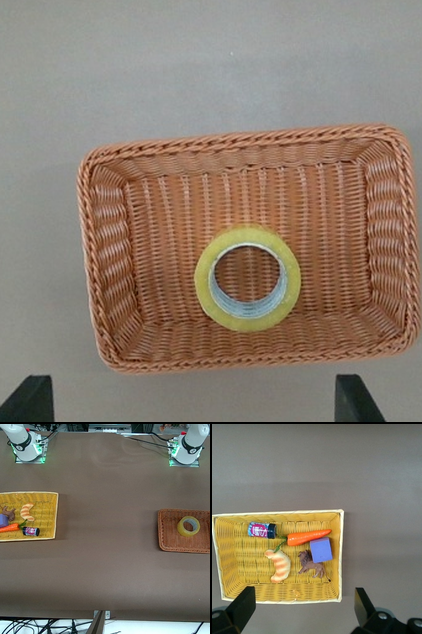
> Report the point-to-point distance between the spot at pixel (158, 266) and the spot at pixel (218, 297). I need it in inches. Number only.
3.1
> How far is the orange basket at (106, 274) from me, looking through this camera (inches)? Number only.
19.8
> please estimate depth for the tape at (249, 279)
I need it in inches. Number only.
21.6
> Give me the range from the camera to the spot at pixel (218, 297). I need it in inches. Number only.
20.9
